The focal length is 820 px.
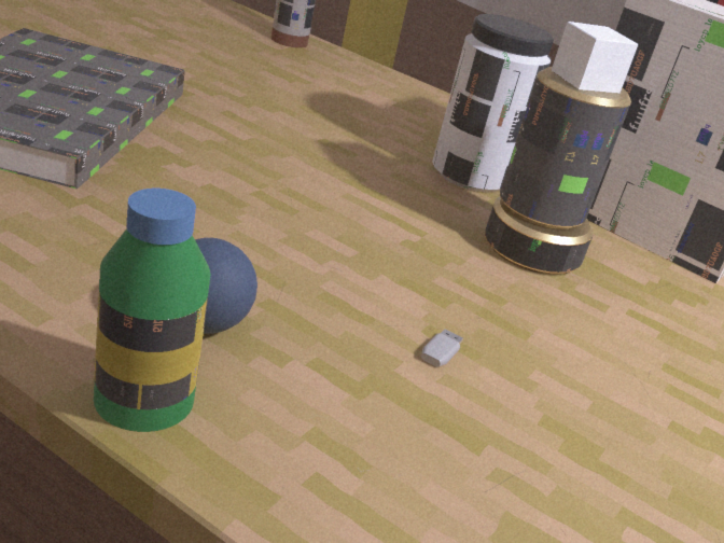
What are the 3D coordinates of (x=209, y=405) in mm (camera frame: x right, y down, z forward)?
(-82, 72, 448)

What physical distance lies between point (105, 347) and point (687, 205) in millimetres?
509

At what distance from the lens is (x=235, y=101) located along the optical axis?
829 mm

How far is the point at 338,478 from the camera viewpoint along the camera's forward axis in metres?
0.420

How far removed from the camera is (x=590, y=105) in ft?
1.931

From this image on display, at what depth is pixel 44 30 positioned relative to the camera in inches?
34.88

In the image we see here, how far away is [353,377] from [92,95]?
372mm

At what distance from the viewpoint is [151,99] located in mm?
728

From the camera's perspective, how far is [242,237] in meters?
0.606

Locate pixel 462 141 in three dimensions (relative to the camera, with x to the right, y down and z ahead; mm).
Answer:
(91, -118, 741)

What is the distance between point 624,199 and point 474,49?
7.51 inches

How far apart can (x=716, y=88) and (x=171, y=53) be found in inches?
22.22

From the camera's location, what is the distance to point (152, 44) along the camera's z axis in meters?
0.920

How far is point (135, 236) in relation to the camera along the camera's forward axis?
37.8 cm

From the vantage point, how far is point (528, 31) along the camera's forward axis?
2.342ft

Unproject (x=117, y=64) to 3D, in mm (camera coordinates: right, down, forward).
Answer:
(-226, -192, 778)

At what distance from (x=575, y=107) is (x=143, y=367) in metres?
0.363

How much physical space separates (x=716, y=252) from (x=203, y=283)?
483 mm
